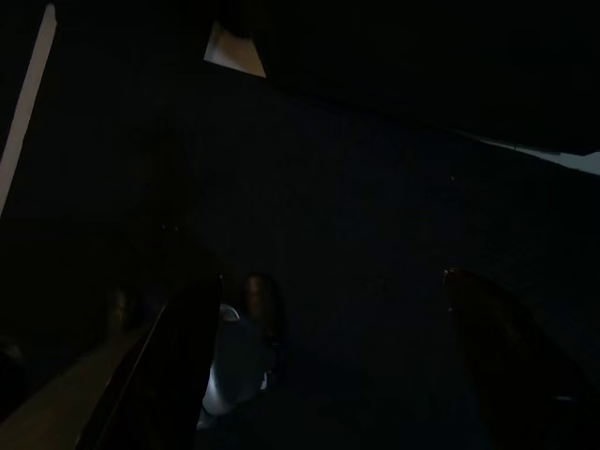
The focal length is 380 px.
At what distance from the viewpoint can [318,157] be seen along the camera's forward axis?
25.13 inches

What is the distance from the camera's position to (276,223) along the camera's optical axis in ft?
2.101

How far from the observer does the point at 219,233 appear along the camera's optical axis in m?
0.639

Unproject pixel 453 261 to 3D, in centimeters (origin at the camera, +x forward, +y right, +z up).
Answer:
(63.2, 25.6, -6.8)

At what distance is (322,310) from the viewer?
638 millimetres

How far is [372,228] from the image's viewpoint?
25.12 inches

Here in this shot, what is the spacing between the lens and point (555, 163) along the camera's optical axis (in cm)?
62.3

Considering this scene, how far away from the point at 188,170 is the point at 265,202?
0.141 m

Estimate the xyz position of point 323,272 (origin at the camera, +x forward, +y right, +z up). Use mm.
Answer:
(640, 39, -88)

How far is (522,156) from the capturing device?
2.054 ft

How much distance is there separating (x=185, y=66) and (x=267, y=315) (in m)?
0.445

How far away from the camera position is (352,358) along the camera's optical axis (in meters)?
0.637

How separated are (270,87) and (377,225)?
11.61 inches

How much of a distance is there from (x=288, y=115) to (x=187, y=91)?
17.8 centimetres

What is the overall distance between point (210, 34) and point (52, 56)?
11.32 inches

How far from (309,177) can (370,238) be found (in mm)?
145

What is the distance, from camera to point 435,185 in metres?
0.633

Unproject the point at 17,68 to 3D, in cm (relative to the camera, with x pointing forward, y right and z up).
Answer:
(67.6, -50.8, 27.2)
